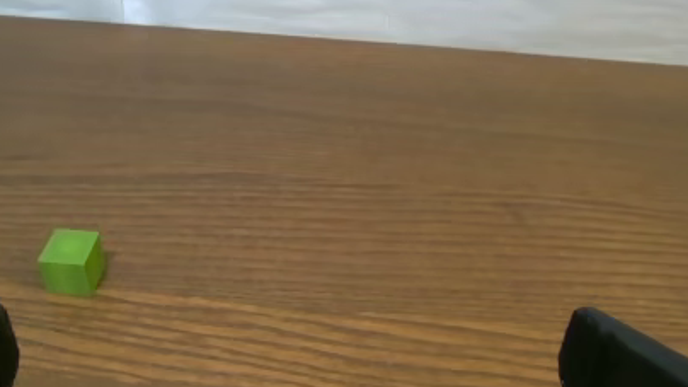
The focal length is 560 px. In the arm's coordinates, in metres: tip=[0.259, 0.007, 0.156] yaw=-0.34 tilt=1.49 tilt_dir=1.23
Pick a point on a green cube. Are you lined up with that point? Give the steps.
Green cube: at (70, 259)
Going straight down, the gripper lands: below the picture
Error right in the picture ≈ -0.117 m
Error up in the picture ≈ 0.163 m
Picture right, in the arm's axes = (cos(yaw), sin(yaw)) = (cos(-0.34), sin(-0.34)) = (0.943, -0.333)
Picture up, in the arm's axes = (-sin(yaw), cos(yaw)) = (0.333, 0.943)
Move = error right × picture right + error up × picture up = -0.117 × (0.943, -0.333) + 0.163 × (0.333, 0.943) = (-0.056, 0.193) m
New position = tip + move = (0.259, 0.007) + (-0.056, 0.193) = (0.203, 0.200) m
Length of the move = √((-0.056)² + 0.193²) = 0.201 m
Lined up (within 0.02 m)? 0.201 ≥ 0.02, so no
